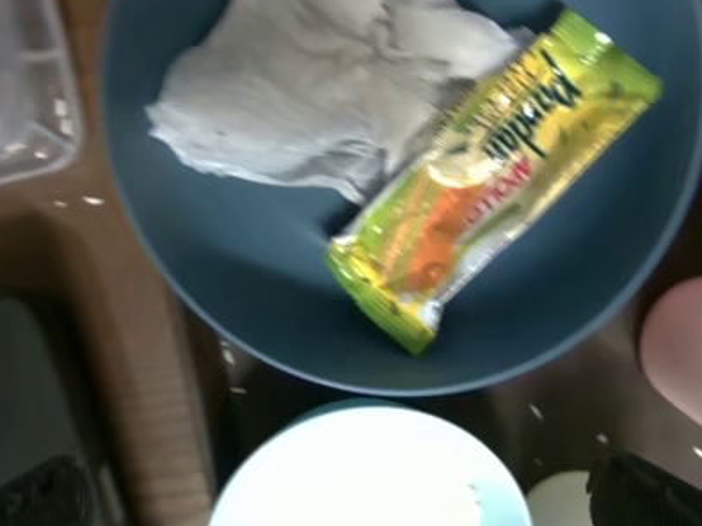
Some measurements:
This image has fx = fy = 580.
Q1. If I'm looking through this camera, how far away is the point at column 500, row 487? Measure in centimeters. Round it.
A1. Roughly 22 centimeters.

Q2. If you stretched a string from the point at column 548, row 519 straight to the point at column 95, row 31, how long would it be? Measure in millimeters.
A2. Estimated: 263 millimeters.

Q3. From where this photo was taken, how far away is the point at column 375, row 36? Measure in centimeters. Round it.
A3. Roughly 21 centimeters.

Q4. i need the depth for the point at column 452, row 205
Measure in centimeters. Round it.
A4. It's about 22 centimeters away.

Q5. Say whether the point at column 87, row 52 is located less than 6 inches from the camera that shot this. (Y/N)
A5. N

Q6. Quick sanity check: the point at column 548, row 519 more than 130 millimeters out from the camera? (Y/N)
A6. Y

